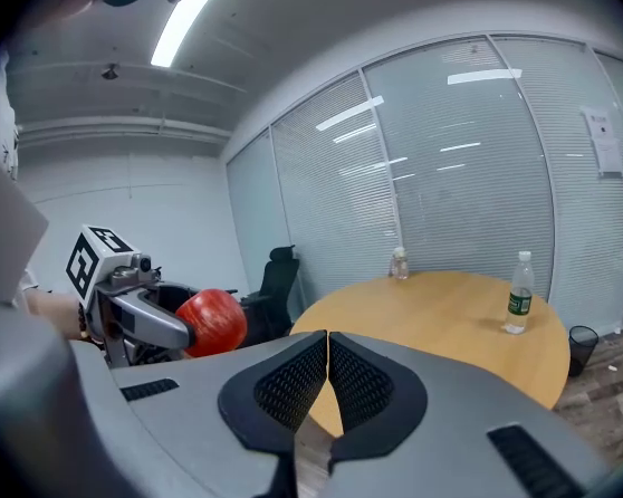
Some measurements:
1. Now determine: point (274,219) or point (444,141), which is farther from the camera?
point (274,219)
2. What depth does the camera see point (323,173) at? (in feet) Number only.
4.4
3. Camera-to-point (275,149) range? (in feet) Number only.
5.3
